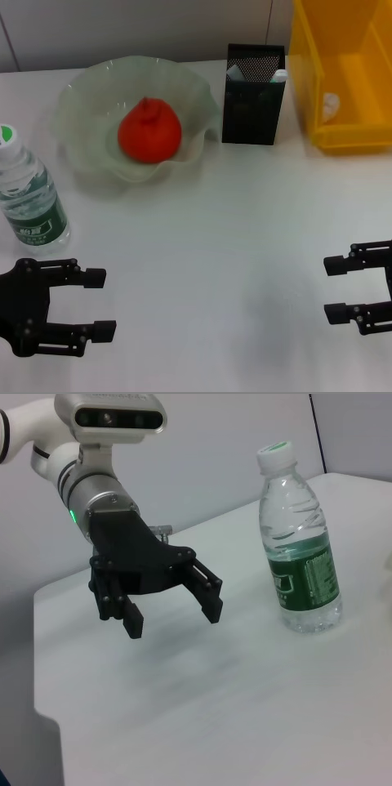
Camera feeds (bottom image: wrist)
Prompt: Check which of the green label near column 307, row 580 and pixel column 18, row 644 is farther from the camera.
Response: pixel column 18, row 644

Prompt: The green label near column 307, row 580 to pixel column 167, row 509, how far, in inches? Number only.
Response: 19.6

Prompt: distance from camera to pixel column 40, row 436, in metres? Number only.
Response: 0.506

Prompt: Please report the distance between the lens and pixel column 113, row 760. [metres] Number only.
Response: 0.407

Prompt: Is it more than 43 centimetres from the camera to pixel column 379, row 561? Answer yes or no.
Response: Yes.

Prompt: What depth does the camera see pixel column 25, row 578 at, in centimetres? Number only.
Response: 86.0

